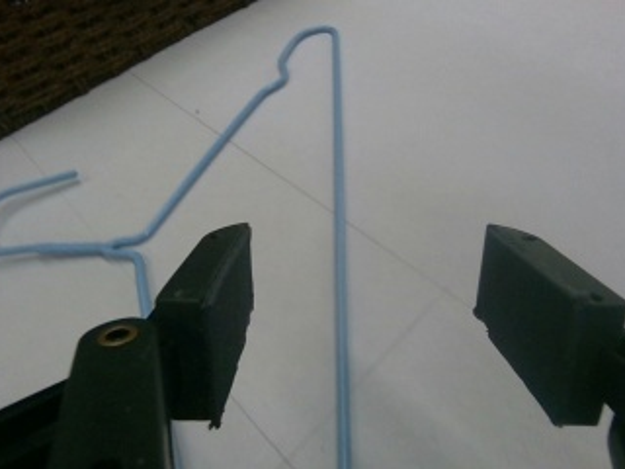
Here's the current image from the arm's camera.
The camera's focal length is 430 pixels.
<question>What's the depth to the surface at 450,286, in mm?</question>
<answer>183 mm</answer>
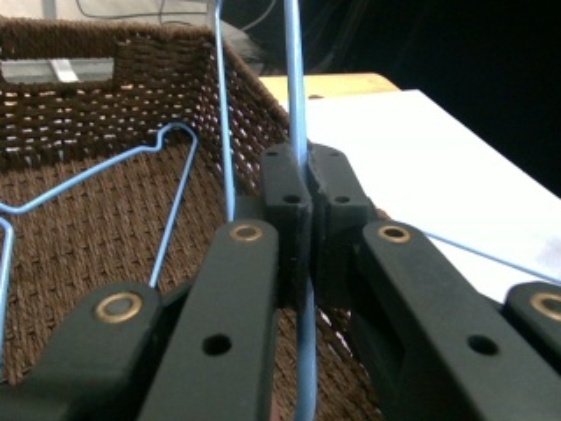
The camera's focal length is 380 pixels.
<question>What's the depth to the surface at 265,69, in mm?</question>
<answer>2108 mm</answer>
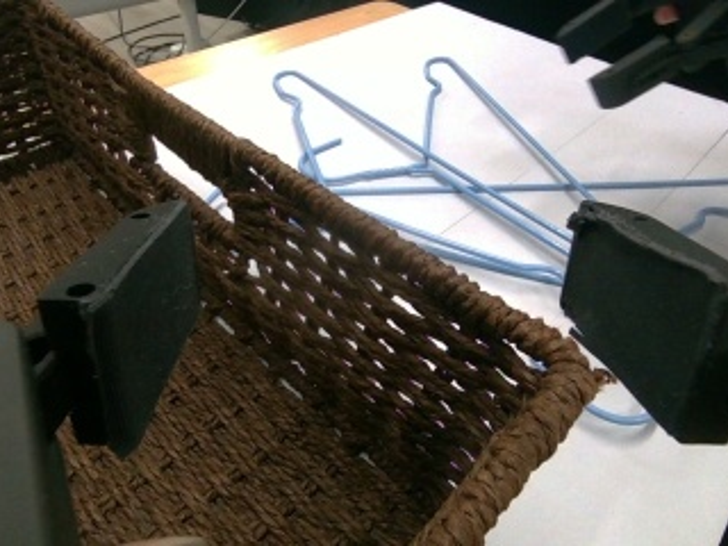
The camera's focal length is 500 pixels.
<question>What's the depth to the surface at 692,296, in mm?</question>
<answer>76 mm</answer>
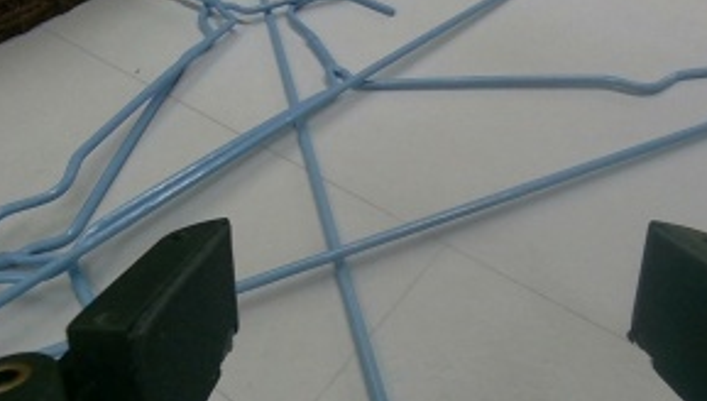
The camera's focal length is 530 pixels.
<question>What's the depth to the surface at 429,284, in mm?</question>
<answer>194 mm</answer>
